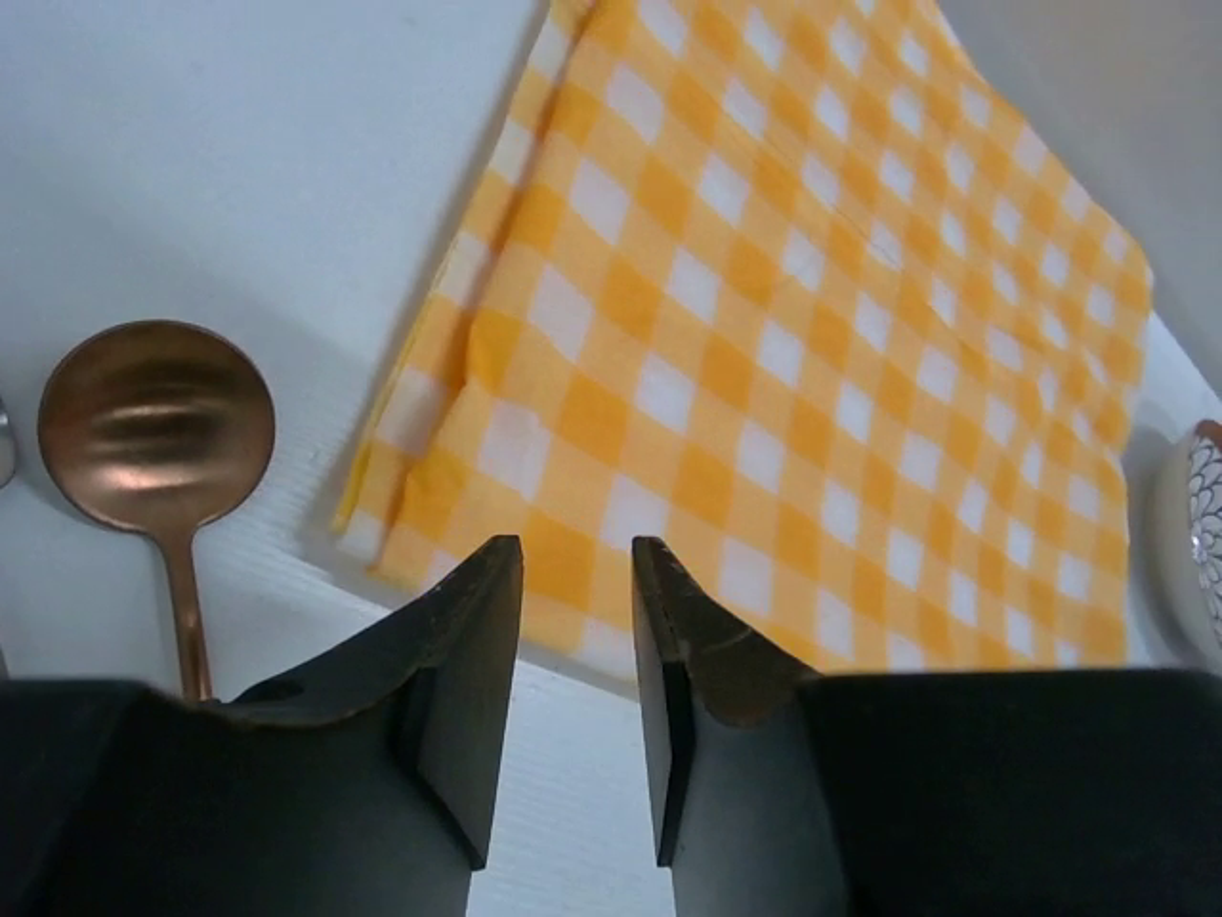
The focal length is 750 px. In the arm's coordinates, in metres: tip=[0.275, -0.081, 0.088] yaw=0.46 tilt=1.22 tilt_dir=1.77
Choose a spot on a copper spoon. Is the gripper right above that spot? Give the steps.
Copper spoon: pixel (155, 415)
Spot straight below the gripper: (427, 585)
Gap right in the image ≈ -0.075 m
Gap up in the image ≈ 0.031 m
Image right, in the arm's axes = (cos(yaw), sin(yaw)) = (cos(0.46), sin(0.46)) = (0.896, 0.444)
Image up, in the arm's axes = (-sin(yaw), cos(yaw)) = (-0.444, 0.896)
Move = gap right × image right + gap up × image up = -0.075 × (0.896, 0.444) + 0.031 × (-0.444, 0.896) = (-0.081, -0.006) m
Target = tip + move = (0.275, -0.081) + (-0.081, -0.006) = (0.194, -0.087) m
Length of the move = √((-0.081)² + (-0.006)²) = 0.081 m
Lined up (within 0.02 m)? 0.081 ≥ 0.02, so no
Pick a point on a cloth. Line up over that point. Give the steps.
Cloth: pixel (778, 306)
Spot straight below the gripper: (427, 585)
Gap right in the image ≈ 0.145 m
Gap up in the image ≈ 0.124 m
Image right, in the arm's axes = (cos(yaw), sin(yaw)) = (cos(0.46), sin(0.46)) = (0.896, 0.444)
Image up, in the arm's axes = (-sin(yaw), cos(yaw)) = (-0.444, 0.896)
Move = gap right × image right + gap up × image up = 0.145 × (0.896, 0.444) + 0.124 × (-0.444, 0.896) = (0.075, 0.175) m
Target = tip + move = (0.275, -0.081) + (0.075, 0.175) = (0.350, 0.094) m
Length of the move = √(0.075² + 0.175²) = 0.190 m
Lined up before moving (within 0.02 m)? 0.190 ≥ 0.02, so no
